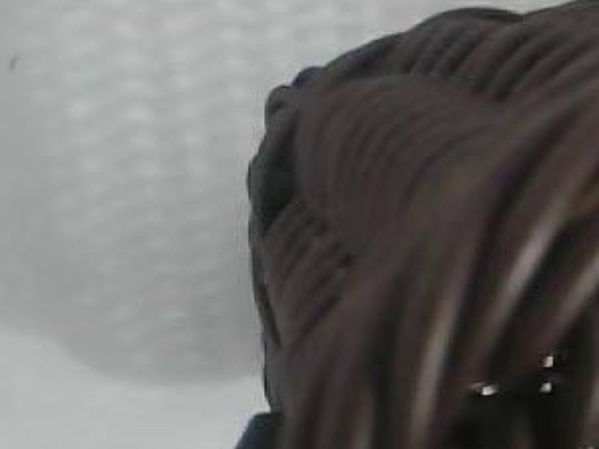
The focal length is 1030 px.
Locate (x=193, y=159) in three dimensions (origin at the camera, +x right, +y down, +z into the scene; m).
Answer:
(-0.022, -0.013, 0.214)

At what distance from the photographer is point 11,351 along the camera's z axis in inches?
8.61

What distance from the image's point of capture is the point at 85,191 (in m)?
0.211

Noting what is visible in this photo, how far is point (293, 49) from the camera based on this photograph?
212mm

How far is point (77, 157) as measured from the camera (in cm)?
20.8

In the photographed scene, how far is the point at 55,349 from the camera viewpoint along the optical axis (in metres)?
0.221

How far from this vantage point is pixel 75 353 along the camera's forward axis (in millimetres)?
223

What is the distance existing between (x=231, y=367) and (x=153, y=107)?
0.063m

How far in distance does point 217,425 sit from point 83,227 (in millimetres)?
58

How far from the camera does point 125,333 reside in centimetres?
22.4

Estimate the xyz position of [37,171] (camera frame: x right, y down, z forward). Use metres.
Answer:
(-0.051, -0.010, 0.207)

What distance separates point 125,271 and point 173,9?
55mm

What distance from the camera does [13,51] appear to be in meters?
0.197

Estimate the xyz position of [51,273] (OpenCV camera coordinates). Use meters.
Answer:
(-0.051, 0.010, 0.215)

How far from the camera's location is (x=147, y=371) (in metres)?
0.229
